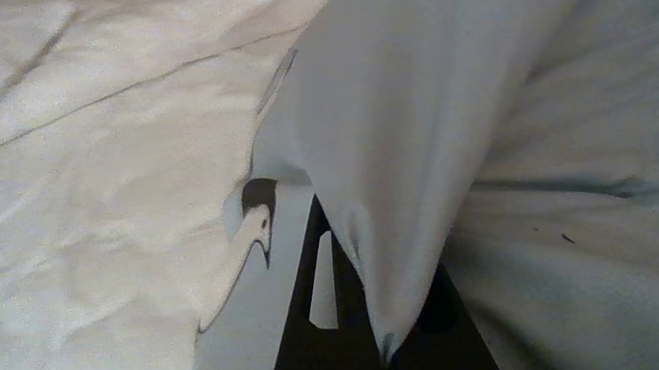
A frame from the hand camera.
### The point at (152, 53) is less than 0.7 meters from camera, true? (Y/N)
N

### The point at (58, 53) is less than 2 meters from camera, true? (Y/N)
Y

### The point at (183, 247) is less than 1 meter from camera, true? (Y/N)
Y

